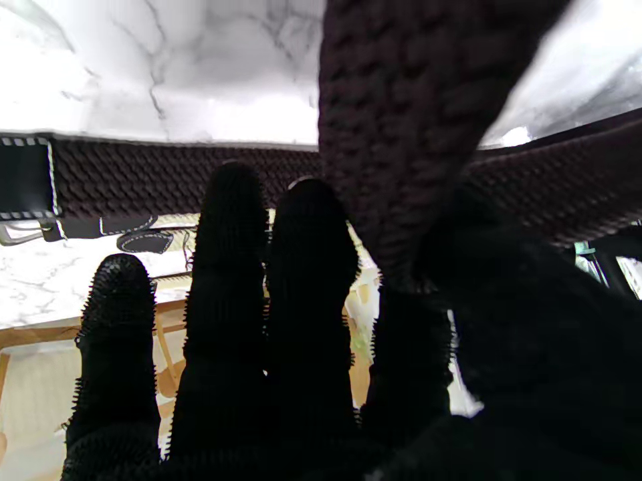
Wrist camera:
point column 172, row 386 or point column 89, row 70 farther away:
point column 172, row 386
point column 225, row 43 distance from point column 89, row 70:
46 millimetres
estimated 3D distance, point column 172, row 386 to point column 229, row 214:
615 millimetres
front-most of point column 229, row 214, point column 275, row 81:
point column 229, row 214
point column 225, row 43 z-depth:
124 millimetres
